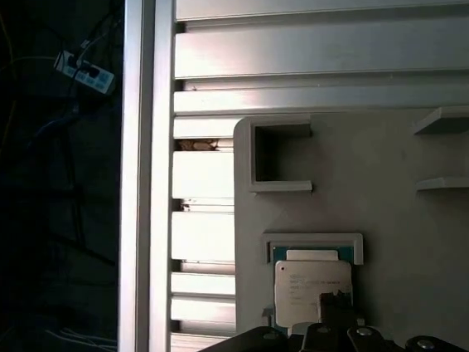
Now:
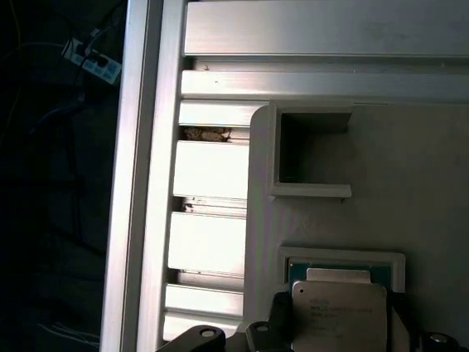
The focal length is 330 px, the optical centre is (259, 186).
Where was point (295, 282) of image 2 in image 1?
[277, 262]
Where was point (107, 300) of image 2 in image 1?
[122, 290]
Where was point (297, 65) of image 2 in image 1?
[270, 83]
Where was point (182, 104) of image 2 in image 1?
[176, 120]
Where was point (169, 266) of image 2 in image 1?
[172, 257]
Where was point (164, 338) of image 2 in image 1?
[172, 319]
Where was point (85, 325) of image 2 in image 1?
[92, 329]
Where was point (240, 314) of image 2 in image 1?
[233, 293]
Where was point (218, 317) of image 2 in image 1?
[216, 297]
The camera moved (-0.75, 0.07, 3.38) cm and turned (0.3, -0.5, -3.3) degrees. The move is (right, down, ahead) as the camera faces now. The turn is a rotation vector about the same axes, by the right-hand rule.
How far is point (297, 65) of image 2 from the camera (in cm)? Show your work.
In image 1: (270, 83)
Lens distortion: small
With the camera's turn undone = (270, 83) rotated by (-0.3, 0.5, 3.3) degrees = (279, 86)
Shift in y = 86 − 65 = 21 px
Pixels from centre = 86 − 186 = -100 px
Depth = (focal length × move down − pixels from centre × move ahead) / shift = (330 × 0.07 − (-100) × 3.38) / 21 = (23.1 − (-338)) / 21 = 361.1 / 21 = 17.2 cm
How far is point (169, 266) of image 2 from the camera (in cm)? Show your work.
In image 1: (172, 257)
Lens distortion: small
With the camera's turn undone = (172, 257) rotated by (-0.3, 0.5, 3.3) degrees = (171, 254)
Shift in y = 254 − 266 = -12 px
Pixels from centre = 254 − 186 = 68 px
Depth = (focal length × move down − pixels from centre × move ahead) / shift = (330 × 0.07 − 68 × 3.38) / (-12) = (23.1 − 229.84) / (-12) = -206.74 / (-12) = 17.2 cm
